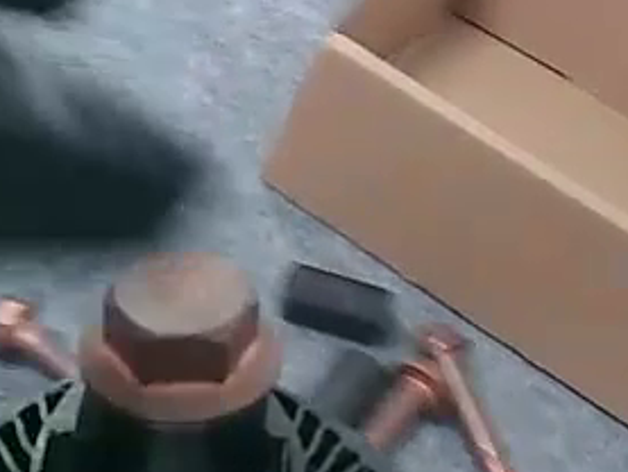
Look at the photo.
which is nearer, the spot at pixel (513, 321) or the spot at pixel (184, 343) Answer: Should be the spot at pixel (184, 343).
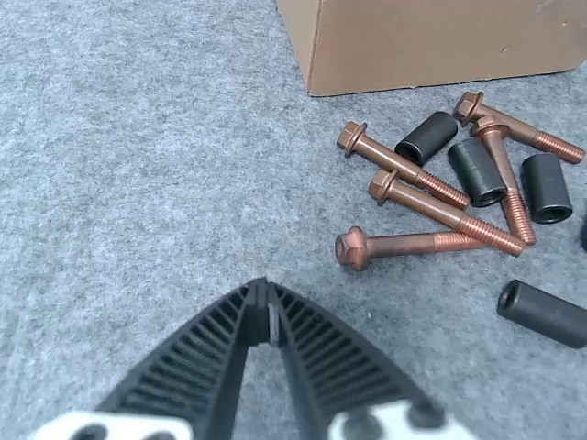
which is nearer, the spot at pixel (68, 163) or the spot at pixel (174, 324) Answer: Should be the spot at pixel (174, 324).
